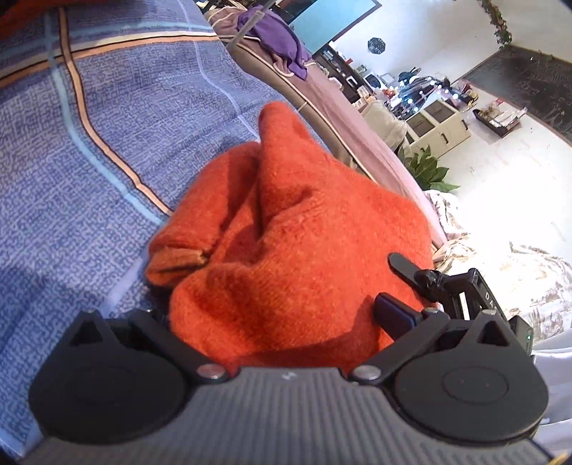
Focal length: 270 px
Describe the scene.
A tilted indoor view shows a crumpled orange-red cloth lying on a blue fabric surface with striped lines, with black gripper parts in the foreground. Further back are a pinkish surface, a purple cloth, a green leafy plant and a cluttered area with many small items. The walls are white.
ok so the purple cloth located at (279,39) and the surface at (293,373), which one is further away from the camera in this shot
The purple cloth located at (279,39) is the more distant one.
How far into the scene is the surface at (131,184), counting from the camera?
113 mm.
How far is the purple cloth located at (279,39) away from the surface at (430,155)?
I'd say 2099 mm.
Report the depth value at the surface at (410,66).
3835 mm from the camera.
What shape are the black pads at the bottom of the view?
They are roughly round, like thick discs.
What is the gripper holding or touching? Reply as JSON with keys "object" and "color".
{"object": "cloth", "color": "orange-red"}
